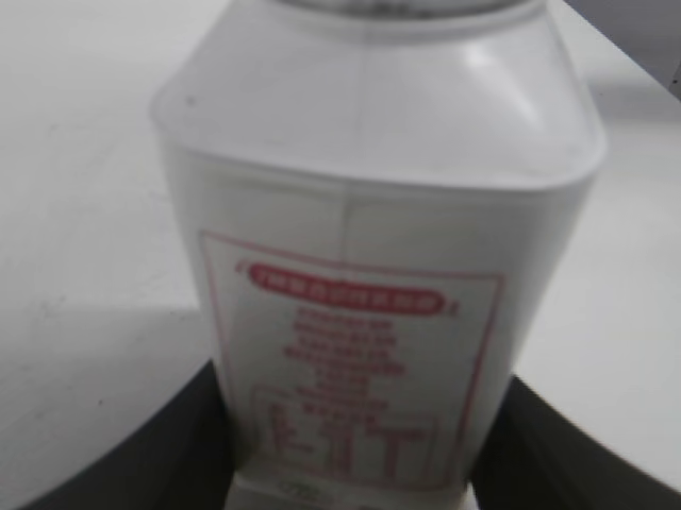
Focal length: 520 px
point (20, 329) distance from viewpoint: 5.5 inches
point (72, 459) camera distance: 4.7 inches
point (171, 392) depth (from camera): 5.2 inches
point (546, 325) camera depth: 6.5 inches
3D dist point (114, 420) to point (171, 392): 0.6 inches
